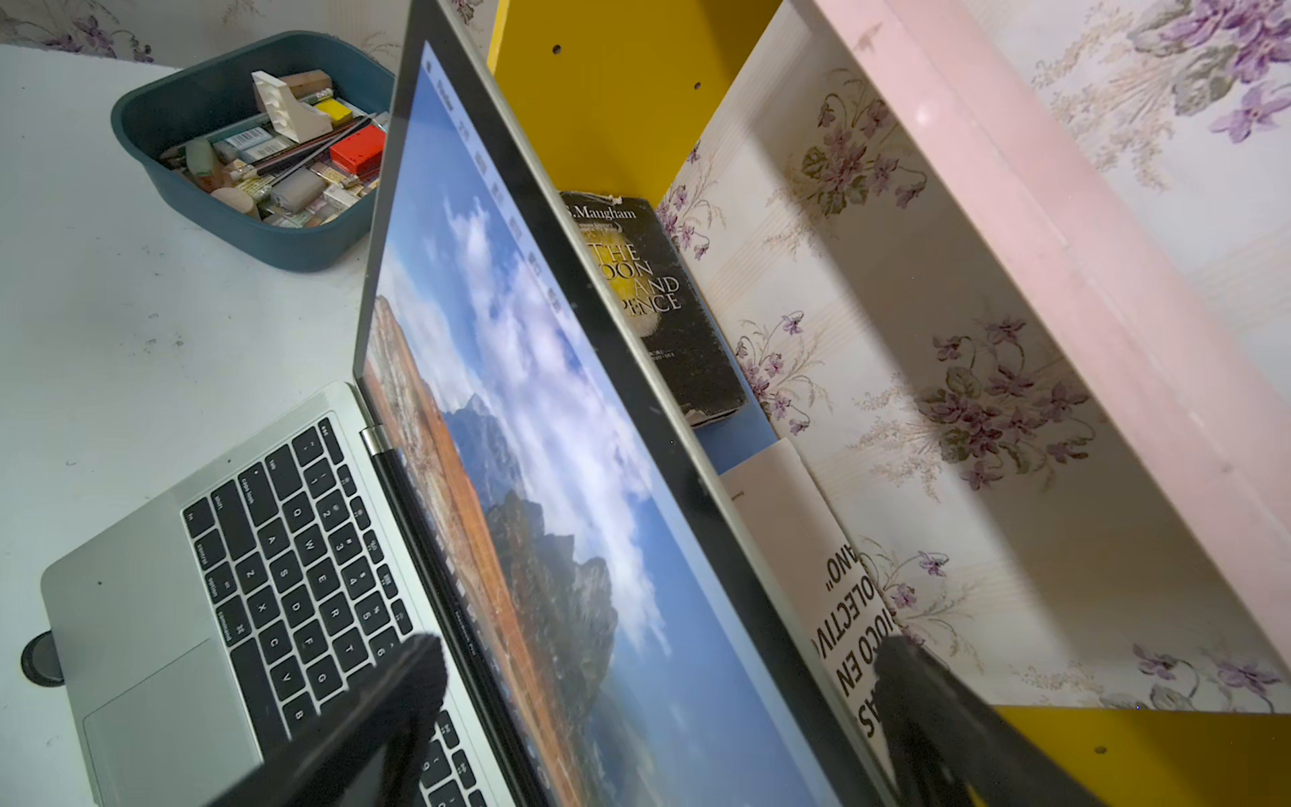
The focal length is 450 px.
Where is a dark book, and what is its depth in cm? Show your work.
Location: (625, 237)
Edges: (603, 196), (722, 417)
Apparent span = sqrt((722 - 603)^2 + (417 - 196)^2) = 251 px
Real span ≈ 21.7 cm
Depth = focal length * real span / apparent span = 450 * 21.7 / 251 = 38.9 cm
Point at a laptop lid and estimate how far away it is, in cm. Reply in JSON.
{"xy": [647, 687], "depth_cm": 13.0}
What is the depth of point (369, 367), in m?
0.24
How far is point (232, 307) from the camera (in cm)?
37.7
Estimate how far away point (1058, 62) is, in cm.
27.8
